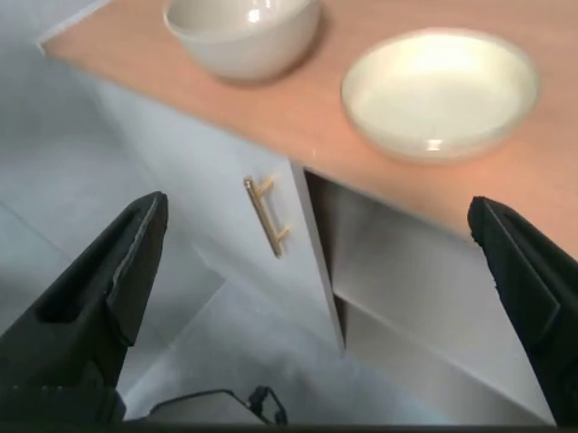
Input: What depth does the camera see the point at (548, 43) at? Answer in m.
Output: That's 0.360 metres.
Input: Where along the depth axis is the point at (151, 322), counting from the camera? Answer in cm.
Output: 100.7 centimetres from the camera.
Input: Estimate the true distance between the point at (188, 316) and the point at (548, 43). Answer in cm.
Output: Roughly 100.6 centimetres.
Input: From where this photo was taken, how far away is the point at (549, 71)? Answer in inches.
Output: 13.2 inches.
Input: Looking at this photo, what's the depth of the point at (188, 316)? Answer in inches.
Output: About 43.4 inches from the camera.
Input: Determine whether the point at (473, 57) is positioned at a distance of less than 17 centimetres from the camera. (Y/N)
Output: N.
